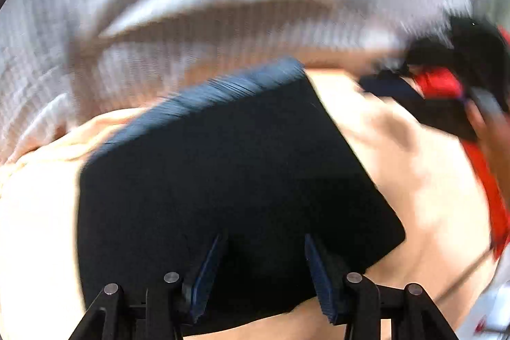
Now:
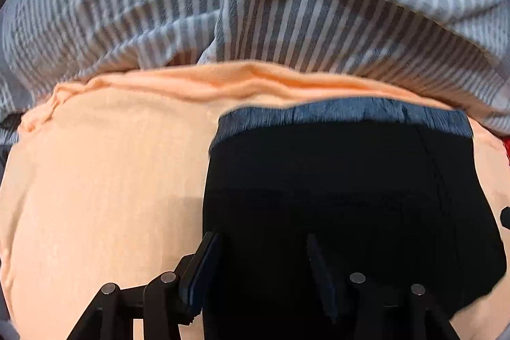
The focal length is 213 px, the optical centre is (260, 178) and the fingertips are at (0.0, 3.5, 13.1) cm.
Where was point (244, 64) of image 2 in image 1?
[95, 120]
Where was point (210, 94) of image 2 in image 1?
[82, 151]
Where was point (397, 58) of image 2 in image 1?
[211, 56]
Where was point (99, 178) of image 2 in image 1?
[26, 233]
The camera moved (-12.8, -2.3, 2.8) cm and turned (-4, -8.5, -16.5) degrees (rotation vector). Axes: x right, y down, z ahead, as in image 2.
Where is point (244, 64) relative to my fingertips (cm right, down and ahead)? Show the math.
Match in image 1: (95, 120)
Lens distortion: too large to triangulate
Depth by eye ≈ 19.8 cm
Right of the camera ≈ -1.6 cm
Down from the camera ≈ -11.8 cm
Offset = (right, down, depth) - fingertips = (-1.6, -11.8, 19.8) - (0.0, 3.5, 13.1) = (-1.6, -15.3, 6.7) cm
Is that point where the fingertips would close? no
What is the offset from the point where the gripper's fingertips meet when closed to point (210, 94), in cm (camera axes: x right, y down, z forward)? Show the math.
Match in image 1: (82, 151)
Lens distortion: too large to triangulate
Depth by eye ≈ 20.4 cm
Right of the camera ≈ -5.1 cm
Down from the camera ≈ -8.7 cm
Offset = (right, down, depth) - fingertips = (-5.1, -8.7, 20.4) - (0.0, 3.5, 13.1) = (-5.1, -12.2, 7.3) cm
Is that point where the fingertips would close? no
